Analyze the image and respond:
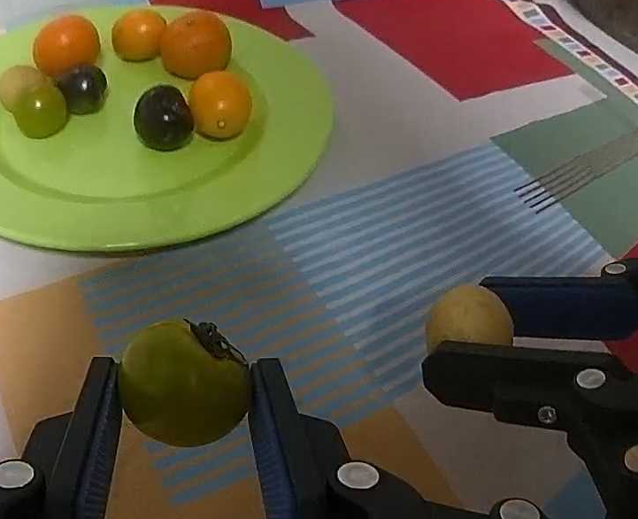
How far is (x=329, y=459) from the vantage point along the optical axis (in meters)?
0.090

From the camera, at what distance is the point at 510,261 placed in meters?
0.254

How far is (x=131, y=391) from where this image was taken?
10.4 cm

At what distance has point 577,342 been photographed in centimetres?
21.0

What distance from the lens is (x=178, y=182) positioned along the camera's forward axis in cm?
23.9

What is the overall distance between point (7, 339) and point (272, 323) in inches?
3.98

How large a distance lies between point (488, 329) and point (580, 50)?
0.455m

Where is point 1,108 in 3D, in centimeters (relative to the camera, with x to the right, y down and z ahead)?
(-16.7, -8.2, 24.6)

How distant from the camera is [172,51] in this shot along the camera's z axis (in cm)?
28.0

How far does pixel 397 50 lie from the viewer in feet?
1.235

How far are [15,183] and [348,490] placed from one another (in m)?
0.207

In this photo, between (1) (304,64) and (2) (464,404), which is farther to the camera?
(1) (304,64)

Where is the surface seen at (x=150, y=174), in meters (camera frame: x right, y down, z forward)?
(-0.077, -0.040, 0.241)

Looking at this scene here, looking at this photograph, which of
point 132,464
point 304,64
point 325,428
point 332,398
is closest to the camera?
point 325,428

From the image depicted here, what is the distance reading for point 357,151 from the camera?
0.939 ft

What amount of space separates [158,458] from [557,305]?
0.132 metres

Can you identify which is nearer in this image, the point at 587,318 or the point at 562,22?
the point at 587,318

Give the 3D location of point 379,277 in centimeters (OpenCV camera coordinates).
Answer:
(2.6, 0.8, 23.1)

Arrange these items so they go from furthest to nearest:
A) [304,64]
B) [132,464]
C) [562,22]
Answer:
1. [562,22]
2. [304,64]
3. [132,464]

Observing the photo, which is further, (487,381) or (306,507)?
(487,381)

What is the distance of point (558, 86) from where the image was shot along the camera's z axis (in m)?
0.401

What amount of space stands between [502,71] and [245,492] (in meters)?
0.359

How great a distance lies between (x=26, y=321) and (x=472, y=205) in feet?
0.715
